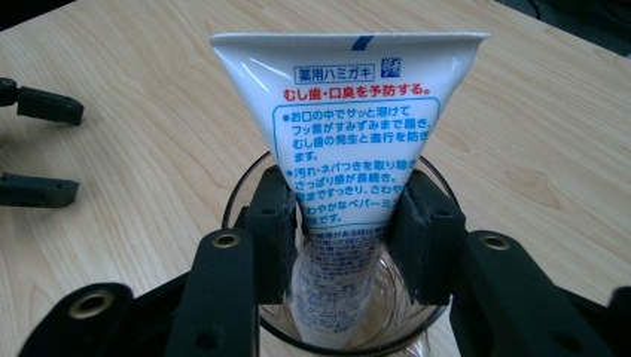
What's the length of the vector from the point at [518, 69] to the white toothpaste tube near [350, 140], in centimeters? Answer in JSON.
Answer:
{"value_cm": 27.2}
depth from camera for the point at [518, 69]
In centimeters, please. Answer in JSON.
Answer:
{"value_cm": 27.6}
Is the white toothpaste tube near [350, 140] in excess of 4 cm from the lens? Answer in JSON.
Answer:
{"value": true}
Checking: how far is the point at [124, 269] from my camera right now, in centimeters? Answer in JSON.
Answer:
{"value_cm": 20.3}
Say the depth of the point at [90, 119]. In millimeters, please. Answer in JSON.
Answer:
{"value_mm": 275}
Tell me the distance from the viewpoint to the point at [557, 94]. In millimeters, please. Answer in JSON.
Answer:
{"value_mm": 259}
